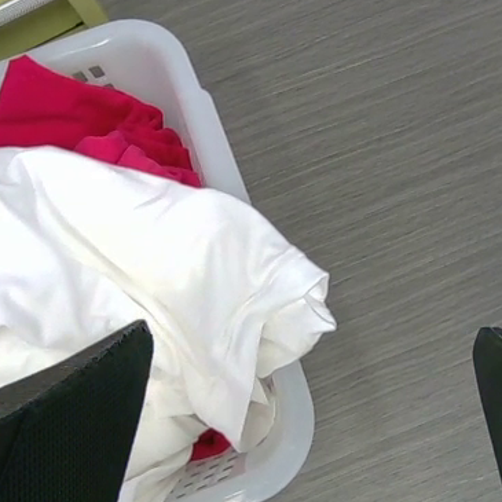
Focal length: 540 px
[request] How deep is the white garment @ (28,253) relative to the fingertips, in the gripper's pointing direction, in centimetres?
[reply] 6.7 cm
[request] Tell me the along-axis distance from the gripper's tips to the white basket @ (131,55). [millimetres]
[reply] 205 mm
